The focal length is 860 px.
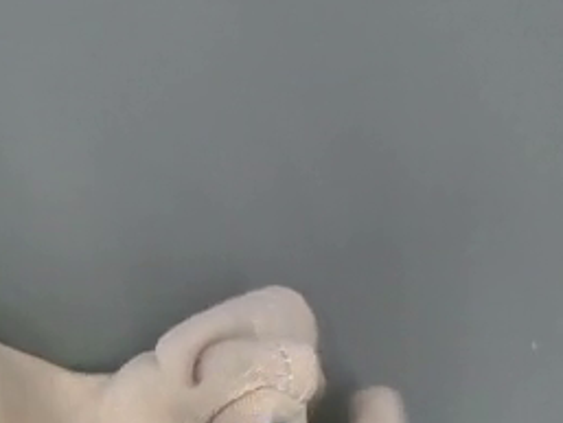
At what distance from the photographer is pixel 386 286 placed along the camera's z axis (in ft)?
1.040

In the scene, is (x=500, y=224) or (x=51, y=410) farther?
(x=500, y=224)

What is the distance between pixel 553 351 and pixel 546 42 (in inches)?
4.71

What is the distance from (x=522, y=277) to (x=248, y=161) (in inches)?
4.37

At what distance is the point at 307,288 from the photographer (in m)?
0.316

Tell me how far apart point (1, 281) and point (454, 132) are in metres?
0.178

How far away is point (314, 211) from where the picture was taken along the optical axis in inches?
12.74

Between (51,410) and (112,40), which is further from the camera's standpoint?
(112,40)

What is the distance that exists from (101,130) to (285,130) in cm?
6.9

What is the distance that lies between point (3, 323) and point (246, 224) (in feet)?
0.315

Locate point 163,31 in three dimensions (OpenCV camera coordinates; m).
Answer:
(-0.045, -0.068, 0.340)

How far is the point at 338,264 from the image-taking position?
31.9 cm

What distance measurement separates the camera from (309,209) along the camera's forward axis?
0.324 metres

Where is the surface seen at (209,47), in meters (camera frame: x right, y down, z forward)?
(-0.028, -0.062, 0.339)

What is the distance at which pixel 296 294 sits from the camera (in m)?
0.309

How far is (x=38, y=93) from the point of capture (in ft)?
1.091

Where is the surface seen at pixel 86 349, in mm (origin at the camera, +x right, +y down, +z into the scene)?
(-71, 50, 309)

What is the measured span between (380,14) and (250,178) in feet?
0.270

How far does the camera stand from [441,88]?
1.105 ft

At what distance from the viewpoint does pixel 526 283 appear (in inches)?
12.54
